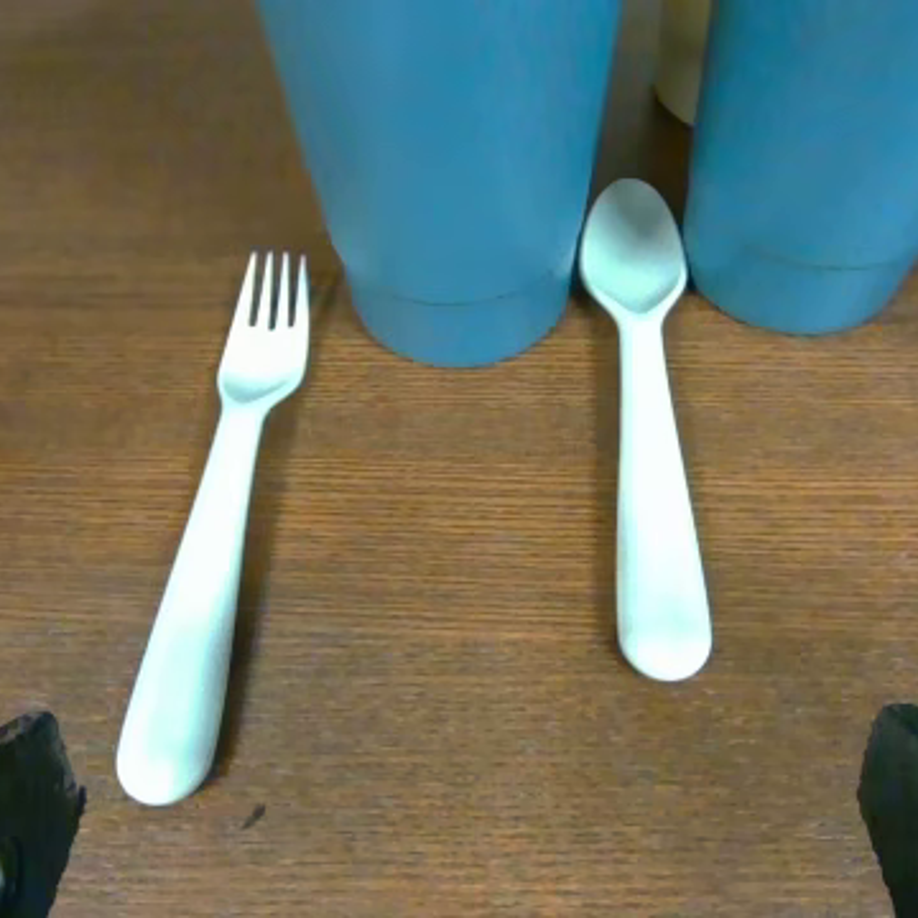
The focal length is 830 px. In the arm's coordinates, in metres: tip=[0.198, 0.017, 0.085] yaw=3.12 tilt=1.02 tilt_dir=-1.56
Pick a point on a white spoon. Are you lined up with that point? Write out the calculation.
White spoon: at (636, 276)
Going straight down, the gripper lands at: (489, 860)
Error right in the image ≈ 0.045 m
Error up in the image ≈ 0.162 m
Image right, in the arm's axes = (cos(yaw), sin(yaw)) = (cos(3.12), sin(3.12)) = (-1.000, 0.022)
Image up, in the arm's axes = (-sin(yaw), cos(yaw)) = (-0.022, -1.000)
Move = error right × image right + error up × image up = 0.045 × (-1.000, 0.022) + 0.162 × (-0.022, -1.000) = (-0.049, -0.161) m
New position = tip + move = (0.198, 0.017) + (-0.049, -0.161) = (0.149, -0.144) m
Length of the move = √((-0.049)² + (-0.161)²) = 0.168 m
Lined up (within 0.02 m)? 0.168 ≥ 0.02, so no
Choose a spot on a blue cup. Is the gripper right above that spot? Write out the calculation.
Blue cup: at (442, 90)
Going straight down, the gripper lands at: (489, 860)
Error right in the image ≈ -0.008 m
Error up in the image ≈ 0.132 m
Image right, in the arm's axes = (cos(yaw), sin(yaw)) = (cos(3.12), sin(3.12)) = (-1.000, 0.022)
Image up, in the arm's axes = (-sin(yaw), cos(yaw)) = (-0.022, -1.000)
Move = error right × image right + error up × image up = -0.008 × (-1.000, 0.022) + 0.132 × (-0.022, -1.000) = (0.005, -0.132) m
New position = tip + move = (0.198, 0.017) + (0.005, -0.132) = (0.203, -0.115) m
Length of the move = √(0.005² + (-0.132)²) = 0.132 m
Lined up (within 0.02 m)? 0.132 ≥ 0.02, so no
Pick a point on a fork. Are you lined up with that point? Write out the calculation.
Fork: at (177, 702)
Going straight down, the gripper lands at: (489, 860)
Error right in the image ≈ -0.072 m
Error up in the image ≈ 0.031 m
Image right, in the arm's axes = (cos(yaw), sin(yaw)) = (cos(3.12), sin(3.12)) = (-1.000, 0.022)
Image up, in the arm's axes = (-sin(yaw), cos(yaw)) = (-0.022, -1.000)
Move = error right × image right + error up × image up = -0.072 × (-1.000, 0.022) + 0.031 × (-0.022, -1.000) = (0.071, -0.033) m
New position = tip + move = (0.198, 0.017) + (0.071, -0.033) = (0.269, -0.016) m
Length of the move = √(0.071² + (-0.033)²) = 0.078 m
Lined up (within 0.02 m)? 0.078 ≥ 0.02, so no
